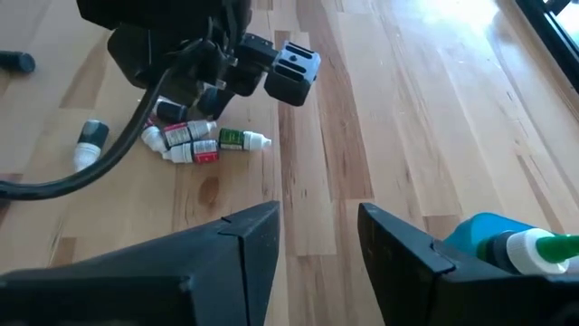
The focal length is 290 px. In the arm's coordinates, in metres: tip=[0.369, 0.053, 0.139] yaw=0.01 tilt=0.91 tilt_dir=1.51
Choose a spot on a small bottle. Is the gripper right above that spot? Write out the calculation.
Small bottle: at (240, 140)
Going straight down, the gripper lands at: (293, 283)
Offset right in the picture ≈ -0.052 m
Offset up in the picture ≈ 0.123 m
Picture right, in the arm's axes = (cos(yaw), sin(yaw)) = (cos(0.01), sin(0.01)) = (1.000, 0.010)
Picture up, in the arm's axes = (-sin(yaw), cos(yaw)) = (-0.010, 1.000)
Move = offset right × picture right + offset up × picture up = -0.052 × (1.000, 0.010) + 0.123 × (-0.010, 1.000) = (-0.053, 0.122) m
New position = tip + move = (0.369, 0.053) + (-0.053, 0.122) = (0.316, 0.175) m
Length of the move = √((-0.053)² + 0.122²) = 0.133 m
Lined up (within 0.02 m)? 0.133 ≥ 0.02, so no
